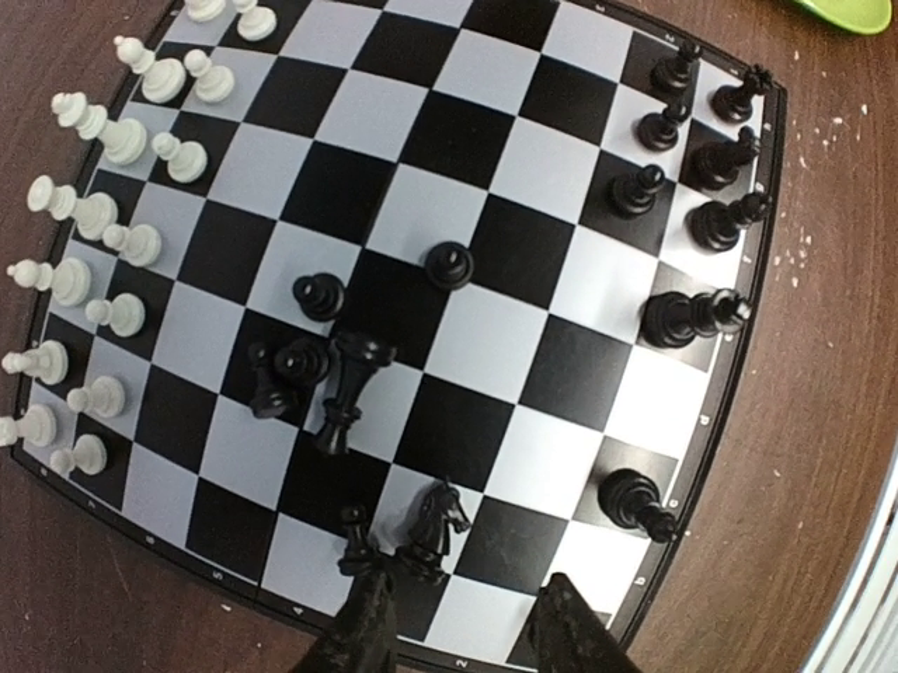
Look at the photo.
1. Would the gripper still be short of the black pawn at (627, 494) after advancing 98 mm in the direction it points?
no
2. Under 60 mm from my fingertips to the small checkered board at (385, 129)?
no
3. side-to-side offset of the black pawn at (627, 494) from fingertips
(Unit: millimeters)
52 mm right
